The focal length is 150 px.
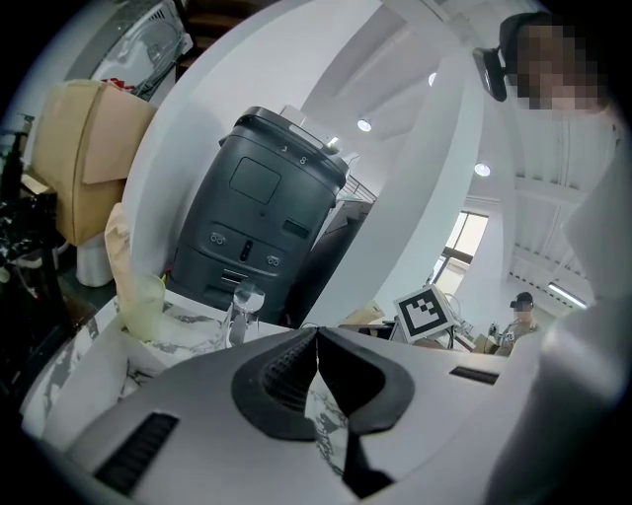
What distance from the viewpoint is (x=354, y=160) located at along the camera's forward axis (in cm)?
497.6

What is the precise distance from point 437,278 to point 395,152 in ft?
16.416

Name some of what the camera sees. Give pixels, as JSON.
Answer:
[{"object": "chrome tap", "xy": [244, 305]}]

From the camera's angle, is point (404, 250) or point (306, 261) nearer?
point (404, 250)

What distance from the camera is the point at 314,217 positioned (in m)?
0.615

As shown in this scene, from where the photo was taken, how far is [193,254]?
1.563 feet

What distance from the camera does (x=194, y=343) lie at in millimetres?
205

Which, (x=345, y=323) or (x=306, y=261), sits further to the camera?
(x=306, y=261)

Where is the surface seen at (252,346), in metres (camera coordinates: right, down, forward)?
(-0.035, 0.052, 0.073)

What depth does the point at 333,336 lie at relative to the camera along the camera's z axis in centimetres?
8.8

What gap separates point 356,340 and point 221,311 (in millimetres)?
302

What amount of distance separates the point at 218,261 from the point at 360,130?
20.170 ft

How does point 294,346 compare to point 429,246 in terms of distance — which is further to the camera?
point 429,246

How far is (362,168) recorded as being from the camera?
16.836 ft

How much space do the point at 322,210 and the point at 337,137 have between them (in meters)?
5.582

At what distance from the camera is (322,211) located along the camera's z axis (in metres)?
0.631

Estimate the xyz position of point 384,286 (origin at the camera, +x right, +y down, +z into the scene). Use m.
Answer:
(0.194, 0.091, 0.389)

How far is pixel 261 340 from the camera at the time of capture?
0.267ft
